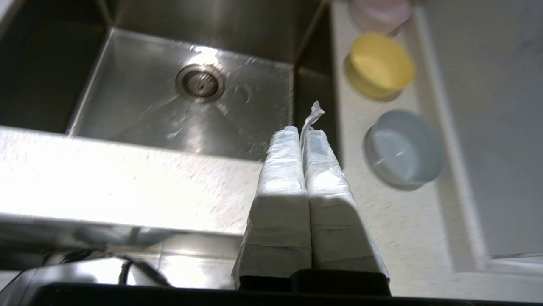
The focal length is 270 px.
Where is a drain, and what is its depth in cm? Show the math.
Pixel: (199, 82)
Opposite edges: (175, 83), (223, 83)
Size in the image = 223 - 175 = 48 px
Physical size ≈ 11.3 cm
Distance from the camera = focal length · physical size / size in the image = 270 · 11.3 / 48 = 63.6 cm
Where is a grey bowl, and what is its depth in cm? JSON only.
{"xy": [403, 148], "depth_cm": 42.8}
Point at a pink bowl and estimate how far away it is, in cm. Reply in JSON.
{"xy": [378, 12], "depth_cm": 52.4}
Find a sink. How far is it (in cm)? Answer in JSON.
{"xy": [178, 114], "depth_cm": 62.0}
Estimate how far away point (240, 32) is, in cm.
66.2
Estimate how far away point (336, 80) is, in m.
0.478
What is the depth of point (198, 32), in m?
0.665
